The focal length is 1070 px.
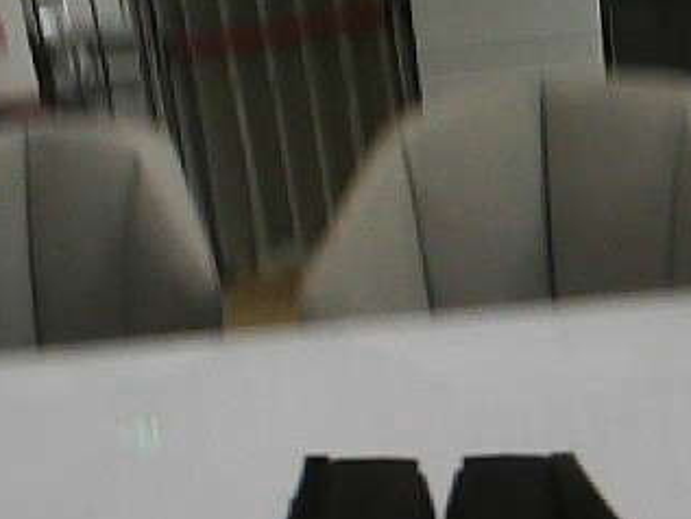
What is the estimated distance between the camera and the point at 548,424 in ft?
2.280

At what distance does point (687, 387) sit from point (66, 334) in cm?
79.1

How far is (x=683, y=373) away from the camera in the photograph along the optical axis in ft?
2.421

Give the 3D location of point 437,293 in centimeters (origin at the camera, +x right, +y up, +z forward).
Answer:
(9.2, -3.4, 107.8)

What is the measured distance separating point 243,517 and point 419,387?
0.199 meters

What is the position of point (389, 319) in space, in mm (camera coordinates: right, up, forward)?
(43, -59, 1054)

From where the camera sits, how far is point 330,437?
723 millimetres

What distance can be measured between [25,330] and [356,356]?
57.6 centimetres

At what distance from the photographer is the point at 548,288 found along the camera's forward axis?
1078 millimetres

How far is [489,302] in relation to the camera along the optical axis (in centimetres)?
107.7

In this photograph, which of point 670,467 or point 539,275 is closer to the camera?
point 670,467

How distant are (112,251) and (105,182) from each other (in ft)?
0.265

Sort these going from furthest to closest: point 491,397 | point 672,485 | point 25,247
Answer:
point 25,247
point 491,397
point 672,485

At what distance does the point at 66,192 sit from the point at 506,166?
0.524 metres

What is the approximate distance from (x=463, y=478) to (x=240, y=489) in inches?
22.64

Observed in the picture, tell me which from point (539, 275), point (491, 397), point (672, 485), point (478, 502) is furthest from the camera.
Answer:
point (539, 275)

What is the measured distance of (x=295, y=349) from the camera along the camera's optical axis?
902 millimetres

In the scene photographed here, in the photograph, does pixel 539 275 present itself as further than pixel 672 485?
Yes

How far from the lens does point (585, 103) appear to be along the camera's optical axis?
1.068 m

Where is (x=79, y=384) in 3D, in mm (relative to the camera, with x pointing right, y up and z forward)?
(-217, -103, 904)

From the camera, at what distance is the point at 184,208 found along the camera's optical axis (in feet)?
3.979

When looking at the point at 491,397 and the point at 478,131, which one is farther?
the point at 478,131

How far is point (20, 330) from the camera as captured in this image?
1.296 meters
